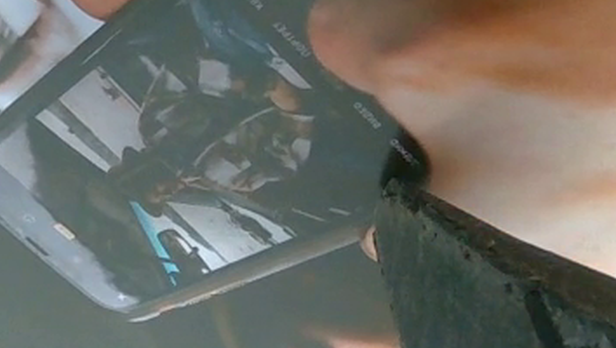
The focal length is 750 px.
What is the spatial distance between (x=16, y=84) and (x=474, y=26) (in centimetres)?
9.1

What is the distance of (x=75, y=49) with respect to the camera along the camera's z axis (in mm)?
142

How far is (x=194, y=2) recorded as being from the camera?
0.425ft

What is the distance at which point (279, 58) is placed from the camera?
13.6 cm

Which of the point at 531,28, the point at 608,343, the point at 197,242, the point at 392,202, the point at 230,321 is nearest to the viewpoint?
the point at 608,343

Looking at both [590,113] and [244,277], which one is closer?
[590,113]

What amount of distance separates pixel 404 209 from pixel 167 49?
5.1 cm

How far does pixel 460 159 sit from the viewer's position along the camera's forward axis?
5.76 inches

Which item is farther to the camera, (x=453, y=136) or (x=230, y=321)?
(x=230, y=321)

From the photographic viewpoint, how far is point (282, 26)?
5.15 inches

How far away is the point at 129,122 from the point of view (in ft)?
0.51

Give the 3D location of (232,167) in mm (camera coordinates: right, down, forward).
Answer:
(-16, -1, 159)

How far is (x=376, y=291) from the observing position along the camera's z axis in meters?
0.18

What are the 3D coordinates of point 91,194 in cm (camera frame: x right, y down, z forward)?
(-5.1, 0.5, 17.3)

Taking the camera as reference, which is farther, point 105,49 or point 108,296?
point 108,296

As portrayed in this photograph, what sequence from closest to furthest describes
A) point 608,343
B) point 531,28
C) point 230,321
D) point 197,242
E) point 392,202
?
point 608,343
point 531,28
point 392,202
point 197,242
point 230,321

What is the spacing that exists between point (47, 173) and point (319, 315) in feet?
0.24

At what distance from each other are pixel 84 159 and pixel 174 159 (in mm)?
22

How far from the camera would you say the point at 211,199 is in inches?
6.58

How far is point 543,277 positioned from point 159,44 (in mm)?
76

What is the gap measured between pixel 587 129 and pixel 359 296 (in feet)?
0.22

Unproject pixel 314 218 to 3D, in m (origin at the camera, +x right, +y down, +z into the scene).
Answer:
(0.001, 0.009, 0.166)

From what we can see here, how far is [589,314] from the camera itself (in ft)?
0.29
